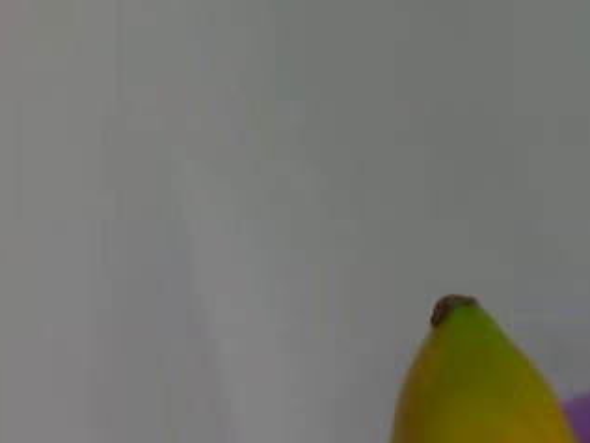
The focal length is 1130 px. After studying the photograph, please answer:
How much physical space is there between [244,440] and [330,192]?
0.101m

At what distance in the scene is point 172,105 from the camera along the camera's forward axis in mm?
405

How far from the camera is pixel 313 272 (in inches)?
15.33

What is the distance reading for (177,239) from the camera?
37.9 centimetres

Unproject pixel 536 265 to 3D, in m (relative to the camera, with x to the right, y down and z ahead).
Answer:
(0.089, 0.016, 0.423)

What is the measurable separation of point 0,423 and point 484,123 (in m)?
0.223

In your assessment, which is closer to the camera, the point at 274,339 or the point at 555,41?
the point at 274,339

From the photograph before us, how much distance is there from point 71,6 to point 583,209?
210mm

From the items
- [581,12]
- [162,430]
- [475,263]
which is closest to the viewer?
[162,430]

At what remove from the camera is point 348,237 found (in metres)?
0.402

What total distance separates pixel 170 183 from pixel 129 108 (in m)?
0.033

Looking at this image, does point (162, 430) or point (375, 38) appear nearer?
point (162, 430)

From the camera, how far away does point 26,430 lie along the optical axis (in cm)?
33.0

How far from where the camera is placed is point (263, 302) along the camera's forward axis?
1.237 ft

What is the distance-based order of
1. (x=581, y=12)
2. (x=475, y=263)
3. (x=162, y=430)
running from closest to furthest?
1. (x=162, y=430)
2. (x=475, y=263)
3. (x=581, y=12)

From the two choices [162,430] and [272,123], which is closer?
[162,430]

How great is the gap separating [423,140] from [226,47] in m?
0.083

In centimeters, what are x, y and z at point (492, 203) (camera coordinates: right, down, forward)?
(7.4, -0.7, 43.0)

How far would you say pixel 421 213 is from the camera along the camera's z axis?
1.370 ft

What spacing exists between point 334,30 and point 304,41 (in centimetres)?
1.5

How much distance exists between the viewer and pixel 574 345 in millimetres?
410

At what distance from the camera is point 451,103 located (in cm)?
44.9

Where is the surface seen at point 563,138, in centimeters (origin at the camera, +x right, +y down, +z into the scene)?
(10.8, -3.3, 46.0)
